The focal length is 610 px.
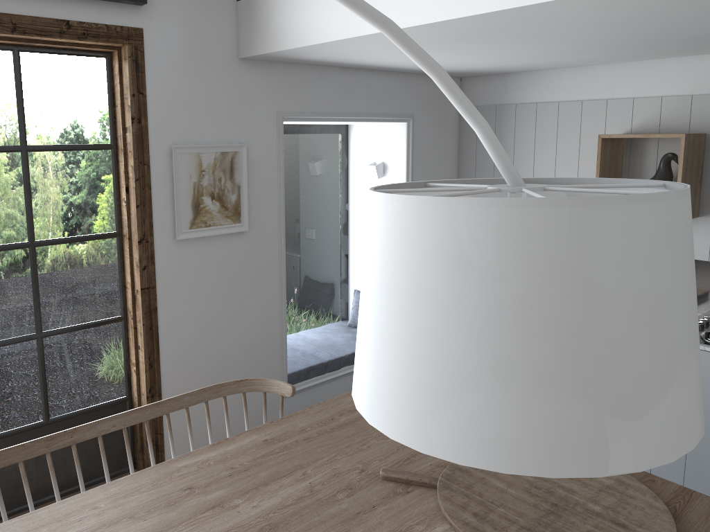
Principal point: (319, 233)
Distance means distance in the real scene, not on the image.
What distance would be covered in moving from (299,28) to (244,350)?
1.76 m

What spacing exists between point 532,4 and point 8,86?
2144 millimetres

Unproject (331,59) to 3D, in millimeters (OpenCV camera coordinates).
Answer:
(62, -933, 3283)

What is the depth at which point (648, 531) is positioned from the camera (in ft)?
4.98

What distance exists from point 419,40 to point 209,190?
1.28m

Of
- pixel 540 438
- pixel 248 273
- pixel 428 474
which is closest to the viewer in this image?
pixel 540 438

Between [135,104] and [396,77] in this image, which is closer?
[135,104]

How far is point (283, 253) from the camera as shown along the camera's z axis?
3.54 meters

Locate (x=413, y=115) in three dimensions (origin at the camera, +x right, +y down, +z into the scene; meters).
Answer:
(0.63, -0.80, 4.14)

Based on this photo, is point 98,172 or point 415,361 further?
point 98,172

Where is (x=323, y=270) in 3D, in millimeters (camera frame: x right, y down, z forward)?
(29, 279, 4581)

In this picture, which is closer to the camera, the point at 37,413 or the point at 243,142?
the point at 37,413

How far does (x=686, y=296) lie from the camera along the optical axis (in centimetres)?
68

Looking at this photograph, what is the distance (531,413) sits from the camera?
2.08 ft

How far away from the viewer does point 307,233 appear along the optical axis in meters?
4.44

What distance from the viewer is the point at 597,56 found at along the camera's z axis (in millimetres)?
3284

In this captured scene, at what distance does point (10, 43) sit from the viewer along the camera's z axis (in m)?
2.64

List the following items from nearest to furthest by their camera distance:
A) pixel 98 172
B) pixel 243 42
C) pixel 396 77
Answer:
pixel 98 172
pixel 243 42
pixel 396 77

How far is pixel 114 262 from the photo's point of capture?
120 inches

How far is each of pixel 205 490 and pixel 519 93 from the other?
3327 millimetres

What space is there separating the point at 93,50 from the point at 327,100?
53.4 inches

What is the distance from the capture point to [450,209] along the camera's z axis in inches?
26.1

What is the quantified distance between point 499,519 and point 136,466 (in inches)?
89.2
